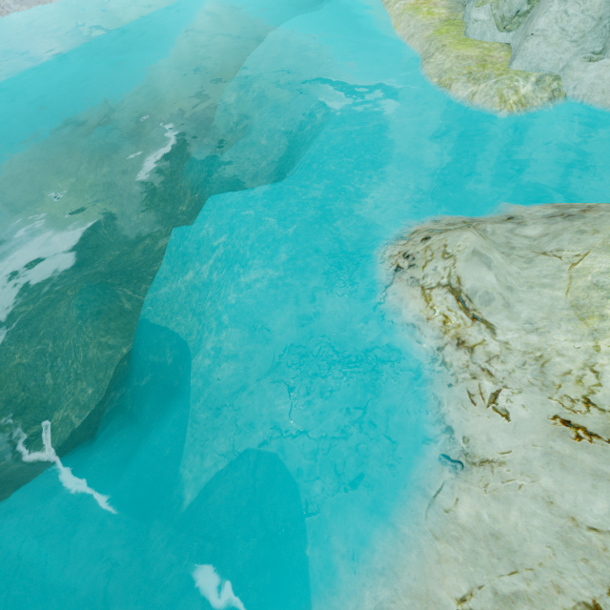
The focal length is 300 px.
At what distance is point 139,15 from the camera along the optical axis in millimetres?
24500

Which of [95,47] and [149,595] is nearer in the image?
[149,595]

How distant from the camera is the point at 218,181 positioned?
1424cm

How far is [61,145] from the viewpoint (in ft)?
64.1

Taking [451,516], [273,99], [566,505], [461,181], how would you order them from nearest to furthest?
[566,505]
[451,516]
[461,181]
[273,99]

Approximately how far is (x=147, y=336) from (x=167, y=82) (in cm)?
2215

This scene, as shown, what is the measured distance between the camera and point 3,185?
61.6ft

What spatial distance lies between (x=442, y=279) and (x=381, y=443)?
2.84 m

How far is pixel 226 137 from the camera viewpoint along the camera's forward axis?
17.8m

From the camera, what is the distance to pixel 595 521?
2982mm

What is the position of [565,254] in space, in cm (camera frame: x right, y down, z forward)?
(407, -78, 477)

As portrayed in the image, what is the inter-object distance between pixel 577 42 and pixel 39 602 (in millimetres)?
16496

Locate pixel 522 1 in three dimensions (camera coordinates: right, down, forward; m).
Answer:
(7.29, -10.16, 10.20)

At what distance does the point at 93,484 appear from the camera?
18.5ft

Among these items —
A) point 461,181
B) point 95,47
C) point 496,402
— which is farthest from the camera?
point 95,47

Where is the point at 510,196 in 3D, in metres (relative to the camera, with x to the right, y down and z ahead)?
(4.85, -2.55, 7.20)

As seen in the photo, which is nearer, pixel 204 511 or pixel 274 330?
pixel 204 511

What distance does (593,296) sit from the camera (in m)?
4.22

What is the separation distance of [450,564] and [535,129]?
10.6m

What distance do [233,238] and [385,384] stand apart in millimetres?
5109

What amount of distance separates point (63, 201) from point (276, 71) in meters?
15.3

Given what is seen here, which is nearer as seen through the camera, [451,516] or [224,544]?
[451,516]

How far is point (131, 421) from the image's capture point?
7.91 m
